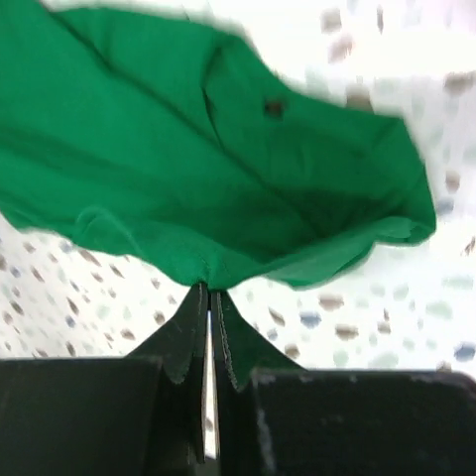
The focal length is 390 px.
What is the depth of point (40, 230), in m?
0.46
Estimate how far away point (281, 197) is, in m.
0.31
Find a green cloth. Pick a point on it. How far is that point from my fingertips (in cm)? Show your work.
Where the fingertips would meet: at (209, 291), depth ≈ 14.9 cm
Green cloth: at (129, 133), depth ≈ 34.8 cm
Forward = object depth − fingertip depth = 34.8 − 14.9 = 19.9 cm
Right of the fingertips ≈ -7.4 cm
Down from the fingertips ≈ -11.7 cm
Total distance = √(forward² + right² + down²) = √(19.9² + (-7.4)² + (-11.7)²) = 24.2 cm
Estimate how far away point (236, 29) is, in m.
0.29
